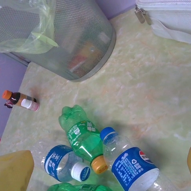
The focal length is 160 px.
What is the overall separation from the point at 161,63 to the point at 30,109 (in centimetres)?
43.6

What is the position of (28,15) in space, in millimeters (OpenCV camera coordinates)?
(-111, -134, 266)

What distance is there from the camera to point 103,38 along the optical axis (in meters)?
0.379

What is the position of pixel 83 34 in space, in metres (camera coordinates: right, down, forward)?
(-0.026, -0.132, 0.336)

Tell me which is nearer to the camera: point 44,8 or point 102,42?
point 44,8

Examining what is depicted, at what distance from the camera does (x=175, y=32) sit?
0.253 meters

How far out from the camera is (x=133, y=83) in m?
0.330

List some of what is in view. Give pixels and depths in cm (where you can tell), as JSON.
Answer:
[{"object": "green bottle", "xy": [80, 137], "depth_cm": 28.4}, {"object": "blue-labelled clear bottle", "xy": [133, 161]}]

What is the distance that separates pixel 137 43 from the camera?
36.9cm

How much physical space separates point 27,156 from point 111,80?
0.993 feet

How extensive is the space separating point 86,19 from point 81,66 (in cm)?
11.1

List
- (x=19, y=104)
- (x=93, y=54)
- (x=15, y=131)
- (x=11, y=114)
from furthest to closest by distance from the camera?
1. (x=11, y=114)
2. (x=15, y=131)
3. (x=19, y=104)
4. (x=93, y=54)

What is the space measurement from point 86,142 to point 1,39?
0.799 feet

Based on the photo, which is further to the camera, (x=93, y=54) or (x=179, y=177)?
(x=93, y=54)

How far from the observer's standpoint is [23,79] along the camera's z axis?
0.737 meters

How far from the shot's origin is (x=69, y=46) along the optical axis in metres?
0.338

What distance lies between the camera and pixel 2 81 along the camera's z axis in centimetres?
74.3

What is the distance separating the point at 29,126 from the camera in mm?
531
